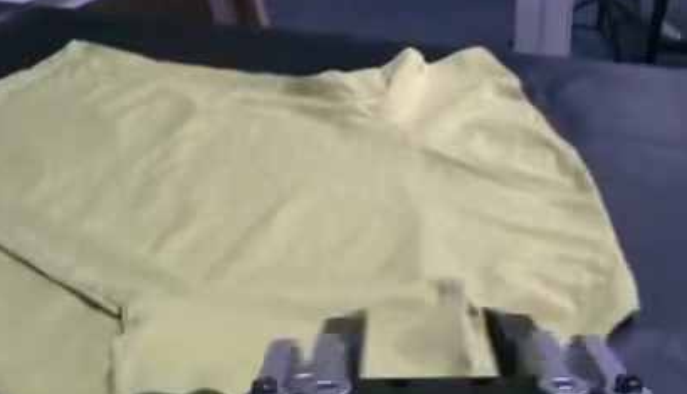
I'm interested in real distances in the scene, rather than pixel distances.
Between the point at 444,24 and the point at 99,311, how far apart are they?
2.534 m

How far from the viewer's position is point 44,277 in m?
0.351

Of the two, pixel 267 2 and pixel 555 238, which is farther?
pixel 267 2

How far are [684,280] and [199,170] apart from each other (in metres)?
0.328

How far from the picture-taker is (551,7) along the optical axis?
1054 mm

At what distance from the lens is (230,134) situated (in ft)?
1.485

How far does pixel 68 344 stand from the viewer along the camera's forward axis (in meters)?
0.306

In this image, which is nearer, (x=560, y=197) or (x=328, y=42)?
(x=560, y=197)

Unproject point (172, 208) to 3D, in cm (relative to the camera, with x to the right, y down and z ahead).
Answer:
(-11.4, 0.8, 38.7)

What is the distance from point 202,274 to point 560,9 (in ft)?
3.196

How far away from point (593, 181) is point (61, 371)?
320 mm

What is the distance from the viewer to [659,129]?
0.388m

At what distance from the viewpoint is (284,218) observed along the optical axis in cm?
36.4

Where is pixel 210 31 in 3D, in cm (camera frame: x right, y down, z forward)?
(-14.5, -18.4, 62.8)

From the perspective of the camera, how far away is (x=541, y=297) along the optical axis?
28.1cm

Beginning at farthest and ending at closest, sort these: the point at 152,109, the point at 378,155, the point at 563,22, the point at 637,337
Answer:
the point at 563,22 → the point at 152,109 → the point at 378,155 → the point at 637,337

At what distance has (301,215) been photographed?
365 mm

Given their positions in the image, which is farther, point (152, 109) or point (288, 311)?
point (152, 109)

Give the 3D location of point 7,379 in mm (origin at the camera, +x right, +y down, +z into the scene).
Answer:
(-167, 92, 294)

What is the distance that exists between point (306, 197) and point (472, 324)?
6.02 inches

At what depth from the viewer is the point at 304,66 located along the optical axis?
53.8 centimetres

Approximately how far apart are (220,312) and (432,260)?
0.391ft

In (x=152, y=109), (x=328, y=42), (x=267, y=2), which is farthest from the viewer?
(x=267, y=2)
